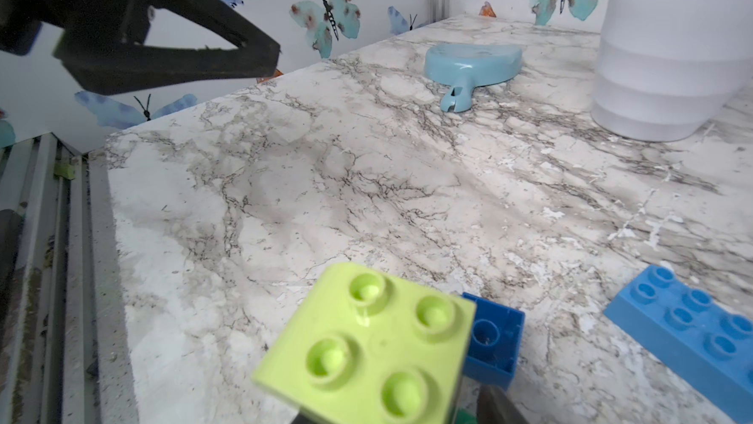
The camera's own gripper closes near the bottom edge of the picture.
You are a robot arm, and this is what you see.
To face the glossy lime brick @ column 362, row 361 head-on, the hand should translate 0.8 cm to the left and 4.2 cm up.
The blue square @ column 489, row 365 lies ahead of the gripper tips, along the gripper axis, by 3.3 cm.
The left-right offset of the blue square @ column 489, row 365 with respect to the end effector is 4.1 cm to the right.
